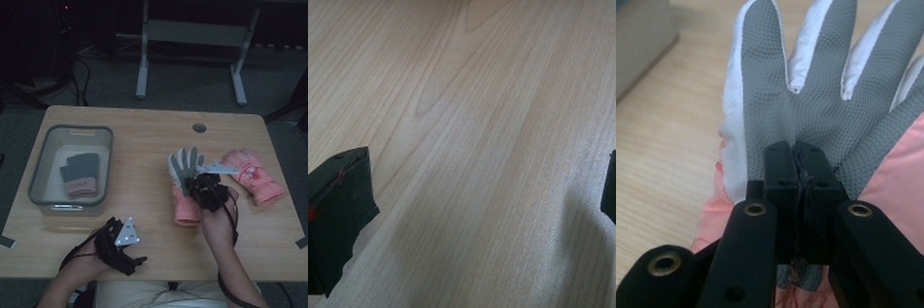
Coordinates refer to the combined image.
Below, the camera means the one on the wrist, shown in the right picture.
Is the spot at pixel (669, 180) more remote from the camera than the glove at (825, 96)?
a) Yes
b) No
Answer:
a
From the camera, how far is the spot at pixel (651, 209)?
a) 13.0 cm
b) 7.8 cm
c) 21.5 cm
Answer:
c
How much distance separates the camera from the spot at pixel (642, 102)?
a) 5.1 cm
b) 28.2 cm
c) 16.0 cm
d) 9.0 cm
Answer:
b
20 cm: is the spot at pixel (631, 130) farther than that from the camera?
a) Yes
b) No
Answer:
a
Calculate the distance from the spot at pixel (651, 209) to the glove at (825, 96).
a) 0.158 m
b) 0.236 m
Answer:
a
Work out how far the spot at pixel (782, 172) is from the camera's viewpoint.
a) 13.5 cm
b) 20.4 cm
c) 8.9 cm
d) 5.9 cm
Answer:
c
